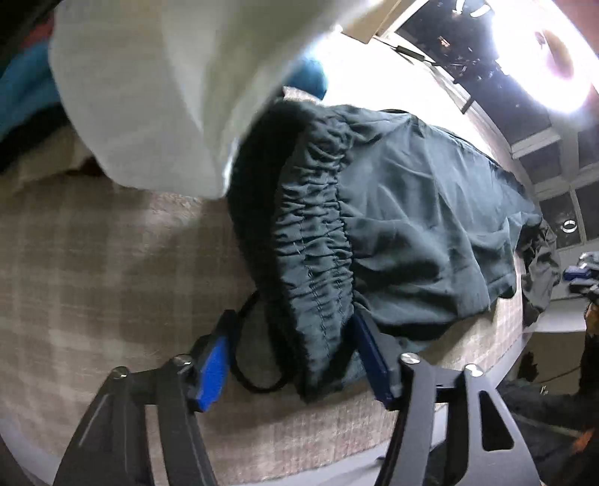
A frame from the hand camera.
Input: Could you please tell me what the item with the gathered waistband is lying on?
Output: It is lying on a surface covered with beige checked cloth.
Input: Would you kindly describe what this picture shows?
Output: A two-fingered gripper with blue pads is positioned over a dark grey-green garment on a table, with a bright light and dark windows in the background.
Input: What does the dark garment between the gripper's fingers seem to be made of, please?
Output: Thin woven fabric
Input: What's the z-distance of the surface at column 365, row 264 from the camera? A rough figure will do.
Output: 12 centimetres.
Input: For this image, determine the depth of the black drawstring near column 263, row 389. A rough figure will do.
Output: 11 centimetres.
